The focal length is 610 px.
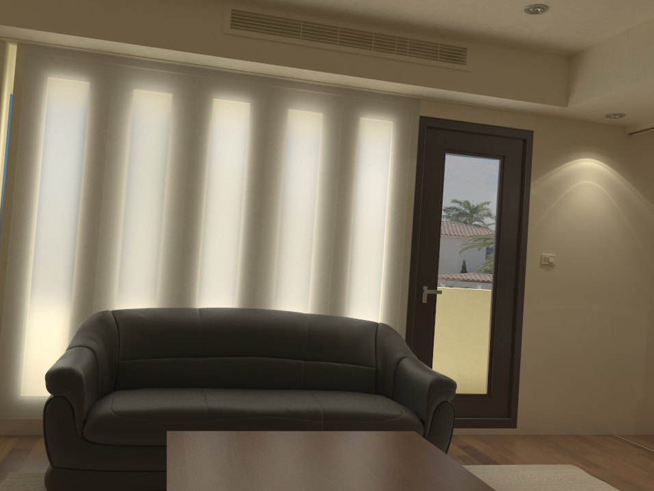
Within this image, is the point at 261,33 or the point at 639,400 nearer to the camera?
the point at 261,33

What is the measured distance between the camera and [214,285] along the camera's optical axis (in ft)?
14.2

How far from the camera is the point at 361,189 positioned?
4.60m

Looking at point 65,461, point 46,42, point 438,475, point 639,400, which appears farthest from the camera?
point 639,400

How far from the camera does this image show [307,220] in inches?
177

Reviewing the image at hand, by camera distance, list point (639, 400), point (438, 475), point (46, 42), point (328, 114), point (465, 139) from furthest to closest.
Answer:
point (639, 400) → point (465, 139) → point (328, 114) → point (46, 42) → point (438, 475)

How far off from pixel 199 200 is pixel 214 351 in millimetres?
1090

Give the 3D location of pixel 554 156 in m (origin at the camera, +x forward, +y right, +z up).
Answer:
(5.05, 1.88, 0.74)

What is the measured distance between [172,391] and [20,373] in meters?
1.21

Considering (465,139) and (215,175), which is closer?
(215,175)

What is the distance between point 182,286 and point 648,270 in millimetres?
3908

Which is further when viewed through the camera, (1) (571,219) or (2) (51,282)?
(1) (571,219)

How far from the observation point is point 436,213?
480cm

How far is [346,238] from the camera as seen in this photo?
15.0 ft

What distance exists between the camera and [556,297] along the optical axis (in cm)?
504

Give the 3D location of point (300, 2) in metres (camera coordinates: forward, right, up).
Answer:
(4.05, -0.17, 1.63)

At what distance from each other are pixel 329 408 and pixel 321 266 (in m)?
1.29

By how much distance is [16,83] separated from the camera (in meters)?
4.01

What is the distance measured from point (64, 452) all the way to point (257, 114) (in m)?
2.53

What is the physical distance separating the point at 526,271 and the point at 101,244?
3.28m

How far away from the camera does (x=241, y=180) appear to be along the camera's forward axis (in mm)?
4370

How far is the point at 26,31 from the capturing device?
12.5ft

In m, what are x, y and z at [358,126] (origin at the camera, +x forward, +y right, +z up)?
(4.60, 0.24, 0.90)
